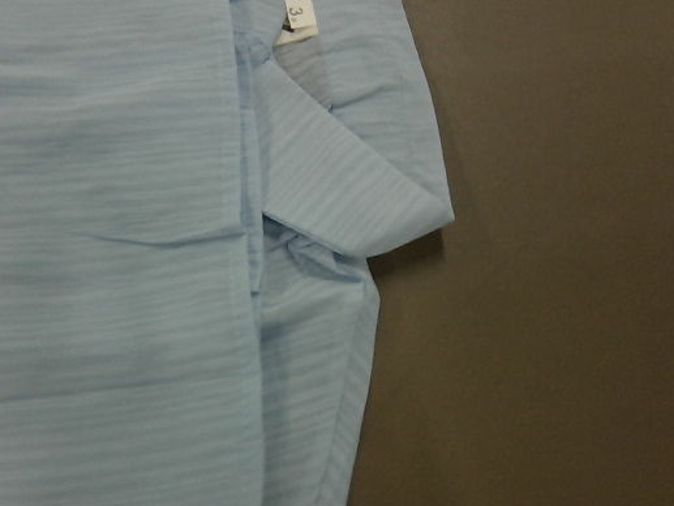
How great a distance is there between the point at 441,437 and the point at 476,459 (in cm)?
1.4

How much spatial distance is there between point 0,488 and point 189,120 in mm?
151

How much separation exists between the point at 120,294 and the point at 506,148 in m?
0.167

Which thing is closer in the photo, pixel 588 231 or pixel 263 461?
pixel 263 461

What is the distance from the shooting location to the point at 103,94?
248mm

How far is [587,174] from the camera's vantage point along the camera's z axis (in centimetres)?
25.5

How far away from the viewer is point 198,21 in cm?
26.1

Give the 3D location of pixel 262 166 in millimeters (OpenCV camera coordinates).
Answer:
(-30, -35, 244)

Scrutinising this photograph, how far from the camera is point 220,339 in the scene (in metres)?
0.219

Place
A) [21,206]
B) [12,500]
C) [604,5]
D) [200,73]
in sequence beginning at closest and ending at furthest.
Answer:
1. [12,500]
2. [21,206]
3. [200,73]
4. [604,5]

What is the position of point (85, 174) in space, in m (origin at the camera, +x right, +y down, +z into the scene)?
(-0.100, -0.032, 0.239)

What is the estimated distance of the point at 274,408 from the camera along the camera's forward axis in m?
0.215

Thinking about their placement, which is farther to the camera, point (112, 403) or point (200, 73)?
point (200, 73)

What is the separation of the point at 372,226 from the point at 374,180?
0.022 m

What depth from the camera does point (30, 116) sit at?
243mm

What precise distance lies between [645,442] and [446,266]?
0.096 metres

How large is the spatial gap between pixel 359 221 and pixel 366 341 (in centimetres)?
4.5

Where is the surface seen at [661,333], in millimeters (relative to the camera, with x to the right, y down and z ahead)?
(126, 31, 236)

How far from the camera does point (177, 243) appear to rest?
231mm

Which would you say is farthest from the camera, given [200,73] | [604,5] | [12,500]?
[604,5]

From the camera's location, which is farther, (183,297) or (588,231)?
(588,231)

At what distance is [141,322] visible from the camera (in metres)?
0.220

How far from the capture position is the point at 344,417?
8.55 inches
